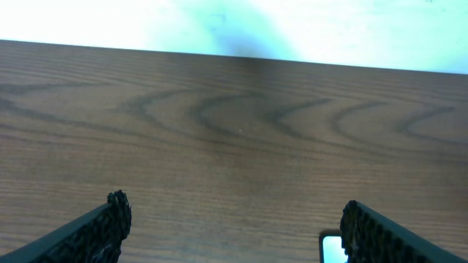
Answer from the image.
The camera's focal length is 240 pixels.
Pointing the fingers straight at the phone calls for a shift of 11.6 cm to the right and 18.1 cm down.
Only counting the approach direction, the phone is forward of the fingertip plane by 11.8 cm.
